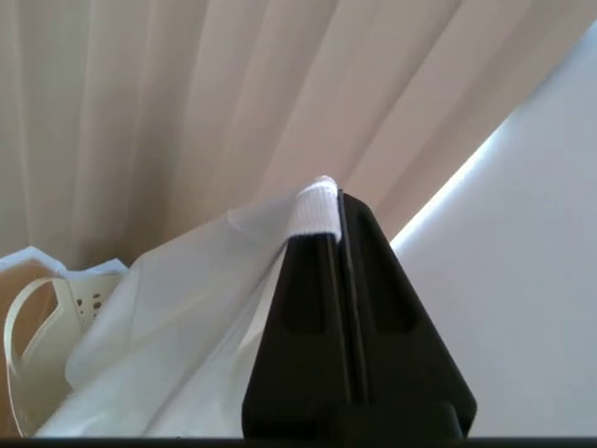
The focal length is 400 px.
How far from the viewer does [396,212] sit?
1.033 m

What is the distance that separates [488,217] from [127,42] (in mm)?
756

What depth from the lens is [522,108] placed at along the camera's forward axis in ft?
2.668

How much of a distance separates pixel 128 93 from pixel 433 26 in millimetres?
526

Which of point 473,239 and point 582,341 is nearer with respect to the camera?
point 582,341

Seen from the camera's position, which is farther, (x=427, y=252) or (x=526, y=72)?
(x=427, y=252)

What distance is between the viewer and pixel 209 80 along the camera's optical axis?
0.691 metres

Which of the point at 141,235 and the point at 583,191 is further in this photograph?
the point at 141,235

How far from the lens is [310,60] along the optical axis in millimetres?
674

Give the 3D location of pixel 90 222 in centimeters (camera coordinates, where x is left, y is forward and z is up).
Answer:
(49.2, 95.4, 0.4)

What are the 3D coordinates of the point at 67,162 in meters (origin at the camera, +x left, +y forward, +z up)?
(0.460, 0.803, 0.123)

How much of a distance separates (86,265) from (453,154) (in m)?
0.968

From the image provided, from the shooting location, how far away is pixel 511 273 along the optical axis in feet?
2.550

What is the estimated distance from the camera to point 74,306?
76.5 cm

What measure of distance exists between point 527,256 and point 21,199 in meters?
1.089

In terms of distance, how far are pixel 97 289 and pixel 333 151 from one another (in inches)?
21.62

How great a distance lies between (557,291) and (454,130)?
1.196 feet

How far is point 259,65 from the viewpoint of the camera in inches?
26.64

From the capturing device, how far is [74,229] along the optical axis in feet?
3.124

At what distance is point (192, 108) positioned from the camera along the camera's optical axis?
734 mm

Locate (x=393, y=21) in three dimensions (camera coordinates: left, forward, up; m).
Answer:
(-0.150, 0.632, 0.319)
